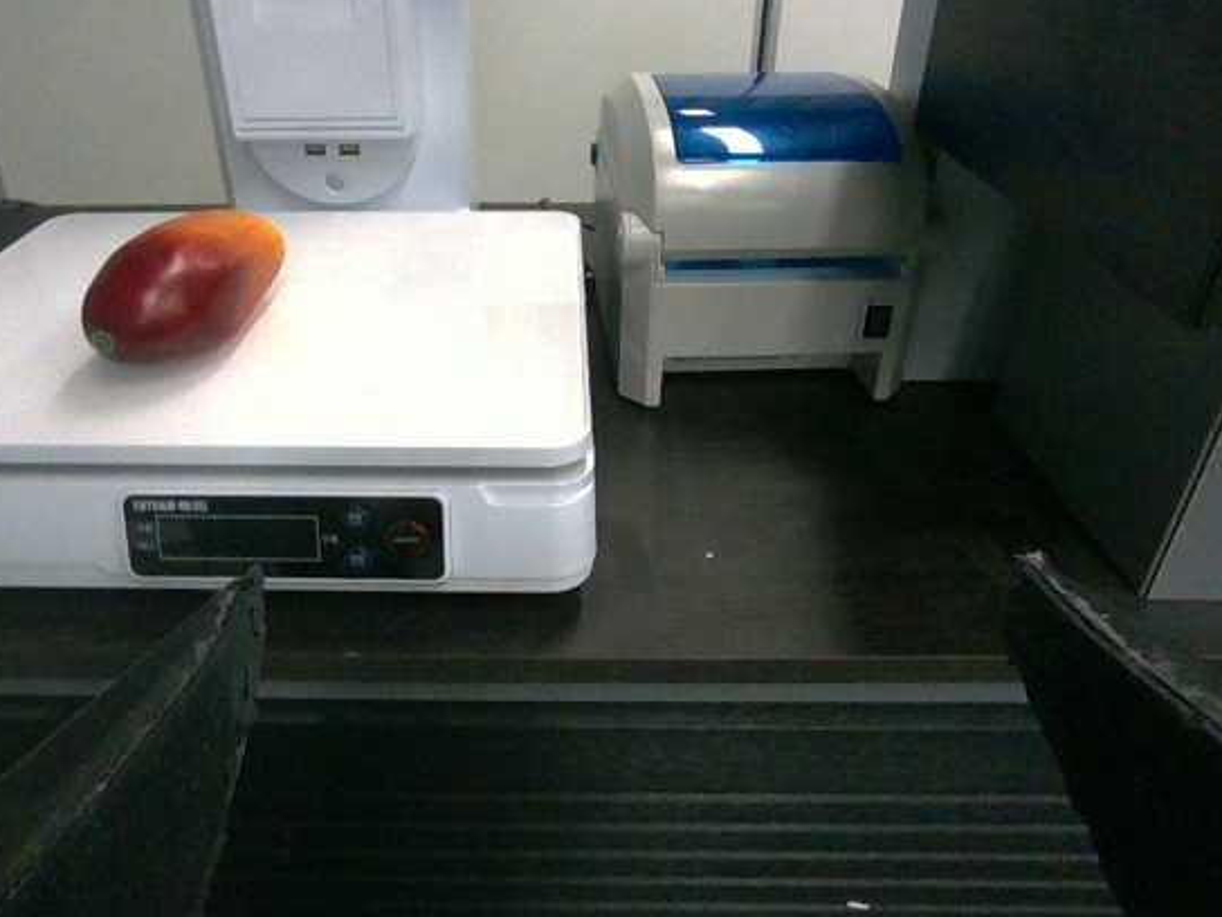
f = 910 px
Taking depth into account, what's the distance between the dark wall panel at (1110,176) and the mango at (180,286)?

367 mm

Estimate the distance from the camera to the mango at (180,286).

390 mm

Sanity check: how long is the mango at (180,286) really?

95 mm

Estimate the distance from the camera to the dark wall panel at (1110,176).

324 mm

